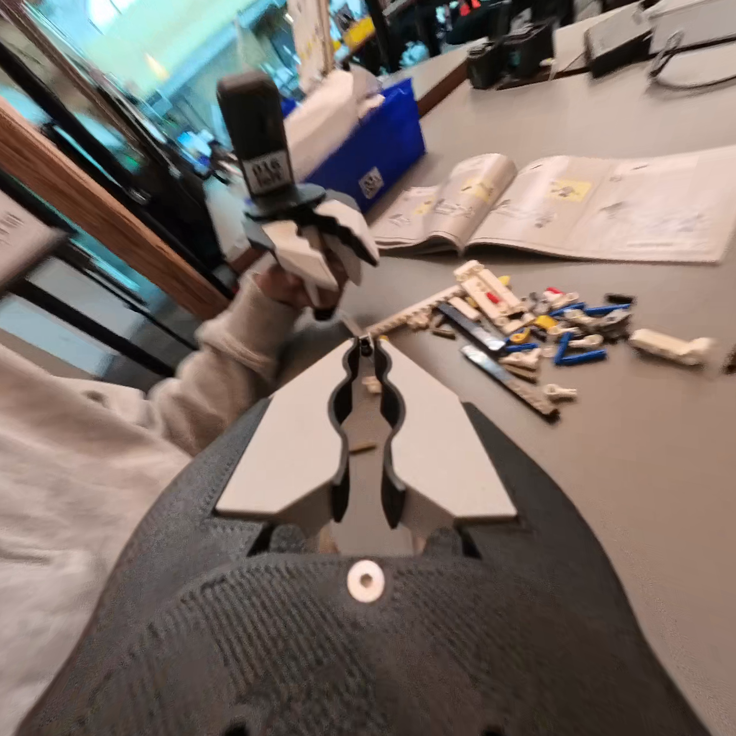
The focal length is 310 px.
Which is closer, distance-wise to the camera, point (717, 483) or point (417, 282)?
point (717, 483)

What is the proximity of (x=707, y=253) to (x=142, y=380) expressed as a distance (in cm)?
344.2

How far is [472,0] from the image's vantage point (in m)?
2.29

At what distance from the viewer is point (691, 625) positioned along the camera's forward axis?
0.12 meters

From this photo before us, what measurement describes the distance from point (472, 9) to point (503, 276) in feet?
10.78

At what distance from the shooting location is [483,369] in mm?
237

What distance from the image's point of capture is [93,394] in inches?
12.72

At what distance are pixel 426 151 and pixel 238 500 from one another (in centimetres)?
64.1

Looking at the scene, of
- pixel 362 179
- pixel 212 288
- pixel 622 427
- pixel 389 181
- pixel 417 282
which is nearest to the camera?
pixel 622 427

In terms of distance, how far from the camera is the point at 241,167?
0.27 meters

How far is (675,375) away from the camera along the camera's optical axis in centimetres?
17.2

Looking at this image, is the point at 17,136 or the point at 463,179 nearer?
the point at 463,179

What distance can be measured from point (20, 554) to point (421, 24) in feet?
11.61

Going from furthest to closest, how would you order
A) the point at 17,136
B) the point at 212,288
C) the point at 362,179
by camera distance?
the point at 212,288 > the point at 17,136 > the point at 362,179

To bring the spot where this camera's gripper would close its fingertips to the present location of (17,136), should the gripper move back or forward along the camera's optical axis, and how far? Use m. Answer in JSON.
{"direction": "forward", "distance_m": 1.020}

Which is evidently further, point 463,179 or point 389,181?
point 389,181

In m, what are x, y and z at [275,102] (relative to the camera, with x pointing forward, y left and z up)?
(0.237, 0.071, 0.204)

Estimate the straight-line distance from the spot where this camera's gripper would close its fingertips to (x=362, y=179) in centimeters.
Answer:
44.2

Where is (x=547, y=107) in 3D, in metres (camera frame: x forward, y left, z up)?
(0.416, -0.242, 0.350)

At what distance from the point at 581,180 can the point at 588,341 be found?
18.6 centimetres

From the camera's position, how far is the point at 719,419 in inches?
5.98

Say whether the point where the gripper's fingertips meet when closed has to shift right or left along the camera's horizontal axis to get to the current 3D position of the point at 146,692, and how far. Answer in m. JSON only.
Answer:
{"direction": "left", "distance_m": 0.028}

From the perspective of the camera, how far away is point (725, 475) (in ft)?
0.46

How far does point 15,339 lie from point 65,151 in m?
3.61

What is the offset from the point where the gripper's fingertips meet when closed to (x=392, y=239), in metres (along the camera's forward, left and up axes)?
(0.240, -0.031, 0.149)

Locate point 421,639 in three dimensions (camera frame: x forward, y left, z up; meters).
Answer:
(0.044, -0.008, -0.038)

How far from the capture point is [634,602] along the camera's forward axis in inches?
5.20
